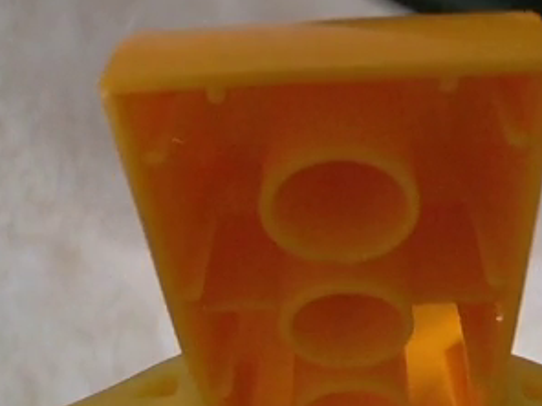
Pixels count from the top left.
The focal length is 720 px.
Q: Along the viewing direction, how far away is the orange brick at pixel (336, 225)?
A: 2.5 in
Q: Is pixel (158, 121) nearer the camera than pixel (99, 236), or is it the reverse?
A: Pixel (158, 121)
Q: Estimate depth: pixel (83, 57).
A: 14.6 in
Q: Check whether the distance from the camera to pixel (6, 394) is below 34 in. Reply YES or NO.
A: YES
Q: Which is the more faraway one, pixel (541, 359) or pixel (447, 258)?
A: Pixel (541, 359)
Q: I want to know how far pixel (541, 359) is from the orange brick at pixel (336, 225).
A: 8.6 in
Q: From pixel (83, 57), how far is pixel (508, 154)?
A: 13.4 in
